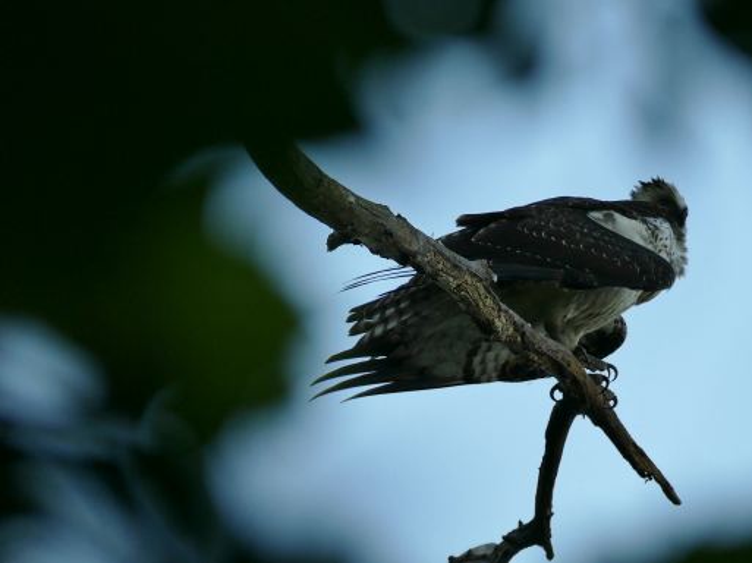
Prompt: what is distance between the spot at pixel (75, 335) and the spot at pixel (276, 339)
A) 99 millimeters
B) 439 millimeters
C) 209 millimeters
Response: A)

Prompt: depth check: the twig at (446, 276) vs the osprey at (532, 280), which is farther
A) the osprey
B) the twig
Response: A)

Prompt: Checking: how far is the spot at pixel (75, 335) from my camera right now?
A) 328 millimeters
B) 703 millimeters
Response: B)

Prompt: how far away is the twig at (446, 276) from the spot at pixel (30, 207)
A) 204 millimeters
B) 1349 millimeters
C) 719 millimeters
D) 383 millimeters
Response: C)

Prompt: how about the spot at pixel (153, 340), is it farther than 300 millimeters from the camera
A) No
B) Yes
Response: B)

